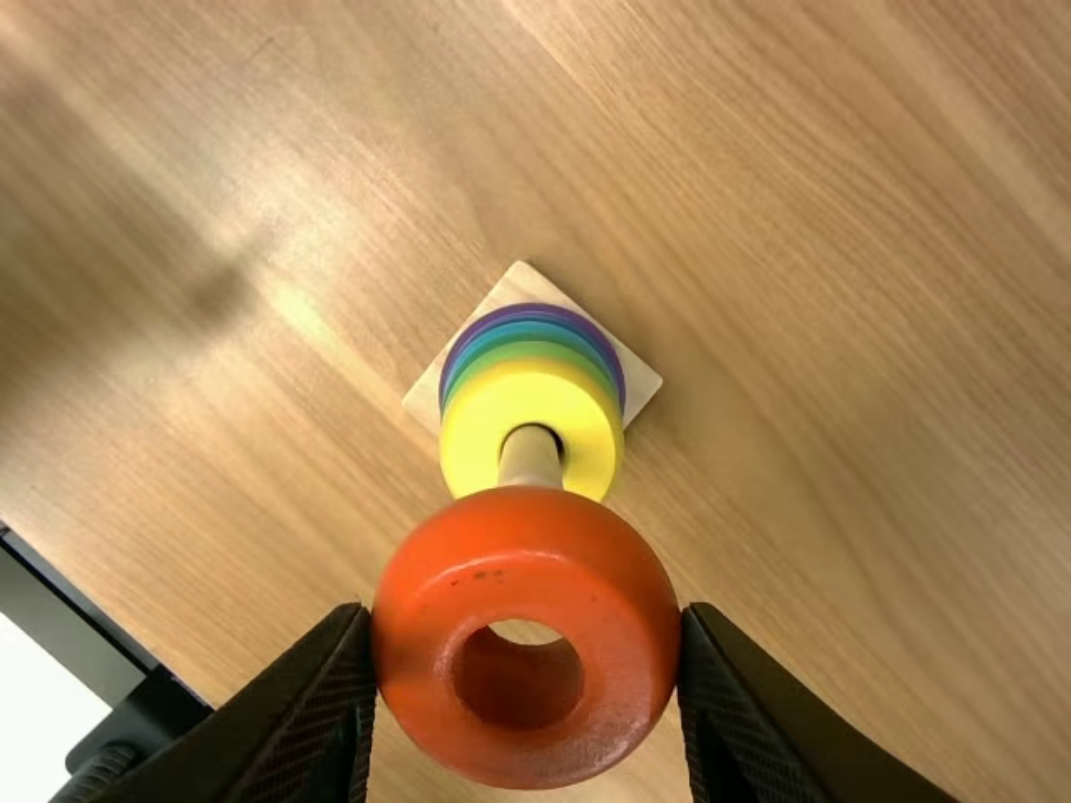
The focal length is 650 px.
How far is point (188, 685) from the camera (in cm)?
32.9
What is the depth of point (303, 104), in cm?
28.4
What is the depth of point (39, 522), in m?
0.32
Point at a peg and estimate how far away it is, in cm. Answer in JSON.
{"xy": [531, 460], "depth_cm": 14.3}
